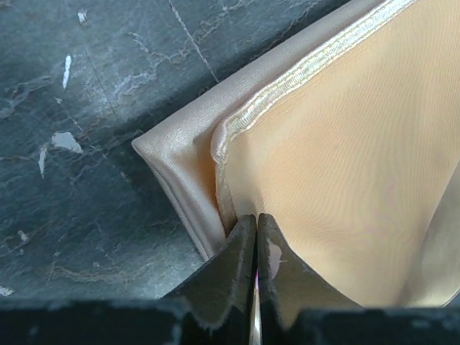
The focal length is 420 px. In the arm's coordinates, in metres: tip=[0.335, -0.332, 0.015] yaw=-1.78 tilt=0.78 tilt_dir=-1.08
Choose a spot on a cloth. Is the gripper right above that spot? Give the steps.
Cloth: pixel (361, 137)
Where the gripper would land: (247, 218)
Offset right in the picture ~ 0.057 m
Offset up in the picture ~ 0.018 m
Picture right, in the arm's axes = (cos(yaw), sin(yaw)) = (cos(-1.78), sin(-1.78)) = (-0.208, -0.978)
Picture up, in the arm's axes = (-sin(yaw), cos(yaw)) = (0.978, -0.208)
Move = offset right * picture right + offset up * picture up = 0.057 * (-0.208, -0.978) + 0.018 * (0.978, -0.208) = (0.006, -0.059) m
Goal = tip + move = (0.335, -0.332) + (0.006, -0.059) = (0.341, -0.391) m
Length of the move = sqrt(0.006**2 + (-0.059)**2) = 0.059 m
Lined up (within 0.02 m)? 0.059 >= 0.02, so no
